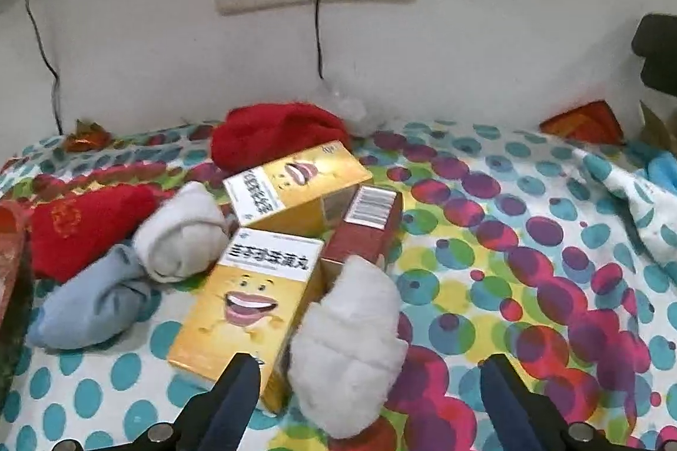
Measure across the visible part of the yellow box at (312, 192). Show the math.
Real size ~ 8.3 cm
Edge pixels: (238, 219), (368, 172)
Size in pixels = sqrt((368 - 238)**2 + (219 - 172)**2) = 138 px
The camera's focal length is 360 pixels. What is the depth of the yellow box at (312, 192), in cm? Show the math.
Distance from the camera = focal length * real size / size in pixels = 360 * 8.3 / 138 = 21.7 cm
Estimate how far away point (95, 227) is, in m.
0.198
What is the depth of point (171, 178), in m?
0.273
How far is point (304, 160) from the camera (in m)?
0.227
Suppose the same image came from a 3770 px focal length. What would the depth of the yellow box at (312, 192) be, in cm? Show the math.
Distance from the camera = focal length * real size / size in pixels = 3770 * 8.3 / 138 = 226.7 cm
